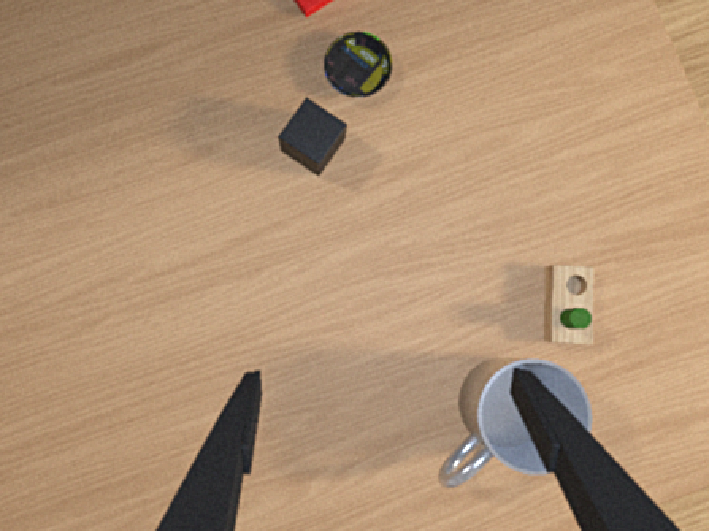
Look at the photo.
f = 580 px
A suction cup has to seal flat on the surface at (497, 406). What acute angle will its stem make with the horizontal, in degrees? 90
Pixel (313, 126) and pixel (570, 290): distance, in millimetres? 243
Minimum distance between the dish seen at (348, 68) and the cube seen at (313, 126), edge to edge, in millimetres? 26
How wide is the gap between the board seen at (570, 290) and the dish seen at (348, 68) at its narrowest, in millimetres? 196
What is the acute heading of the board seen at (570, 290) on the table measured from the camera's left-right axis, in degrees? 87
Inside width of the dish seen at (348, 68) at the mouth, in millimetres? 55
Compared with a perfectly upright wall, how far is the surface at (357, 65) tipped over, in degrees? 90
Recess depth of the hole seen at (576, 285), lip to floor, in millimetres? 11
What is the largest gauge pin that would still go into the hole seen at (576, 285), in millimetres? 16
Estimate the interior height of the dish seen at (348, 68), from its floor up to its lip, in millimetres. 11
